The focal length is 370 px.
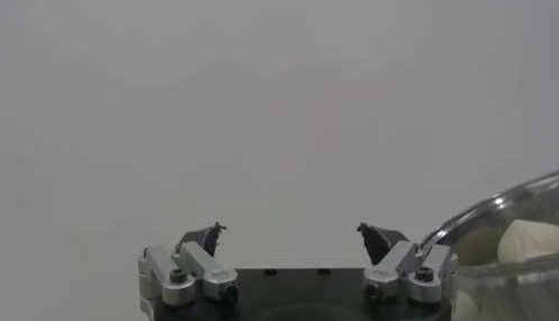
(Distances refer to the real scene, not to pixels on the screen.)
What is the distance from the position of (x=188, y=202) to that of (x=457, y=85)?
52.4cm

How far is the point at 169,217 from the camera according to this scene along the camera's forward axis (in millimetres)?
638

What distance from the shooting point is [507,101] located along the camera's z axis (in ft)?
2.214

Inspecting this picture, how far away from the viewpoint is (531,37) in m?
0.690

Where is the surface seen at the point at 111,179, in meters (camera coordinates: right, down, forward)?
(-0.290, 0.032, 0.635)

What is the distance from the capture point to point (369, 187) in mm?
650

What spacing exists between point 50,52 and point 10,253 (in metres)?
0.352

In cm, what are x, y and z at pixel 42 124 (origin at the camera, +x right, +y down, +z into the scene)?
(-41.1, -6.2, 62.9)

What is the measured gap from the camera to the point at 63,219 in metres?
0.628

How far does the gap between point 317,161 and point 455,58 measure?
319mm

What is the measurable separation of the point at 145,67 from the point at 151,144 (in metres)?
0.137

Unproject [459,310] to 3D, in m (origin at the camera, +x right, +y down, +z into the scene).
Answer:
(0.152, 0.126, 0.321)

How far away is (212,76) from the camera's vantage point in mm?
652

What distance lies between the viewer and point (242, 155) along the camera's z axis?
0.648 metres

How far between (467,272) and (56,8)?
0.736m

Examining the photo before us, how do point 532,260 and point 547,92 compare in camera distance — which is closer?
point 532,260

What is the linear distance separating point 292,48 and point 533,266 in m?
0.511

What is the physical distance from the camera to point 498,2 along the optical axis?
0.691 meters

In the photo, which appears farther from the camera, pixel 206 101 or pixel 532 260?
pixel 206 101

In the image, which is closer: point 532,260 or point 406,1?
point 532,260

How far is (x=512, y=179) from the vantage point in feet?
2.159
